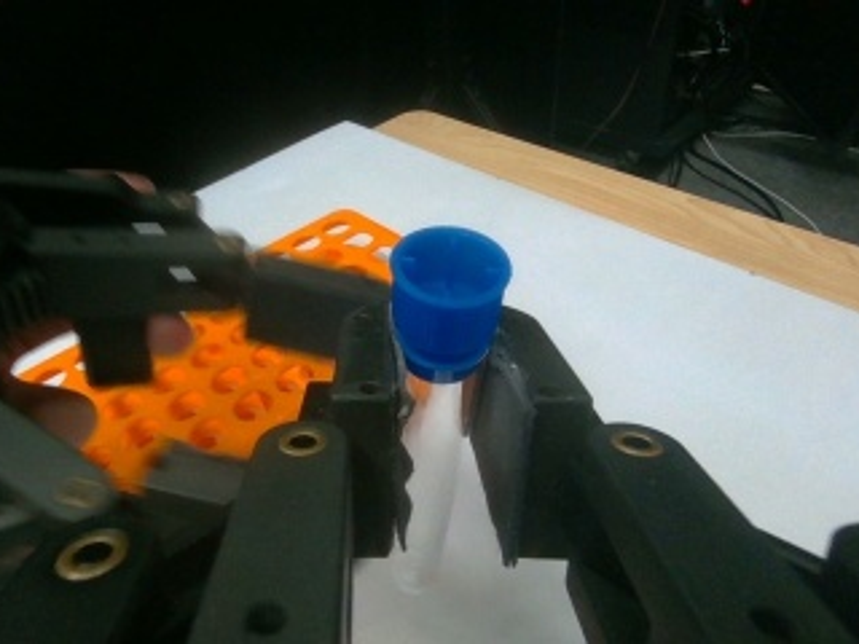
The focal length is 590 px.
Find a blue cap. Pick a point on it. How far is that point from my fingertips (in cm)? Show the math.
Where the fingertips would meet: at (423, 355), depth ~ 11.2 cm
Blue cap: at (452, 269), depth ~ 7.1 cm
Forward = object depth - fingertip depth = 7.1 - 11.2 = -4.1 cm
Right of the fingertips ~ 0.0 cm
Down from the fingertips ~ -1.3 cm
Straight-line distance = sqrt(forward**2 + right**2 + down**2) = sqrt((-4.1)**2 + 0.0**2 + (-1.3)**2) = 4.3 cm
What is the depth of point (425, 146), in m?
0.580
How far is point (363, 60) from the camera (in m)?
1.419
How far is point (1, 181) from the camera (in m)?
0.140
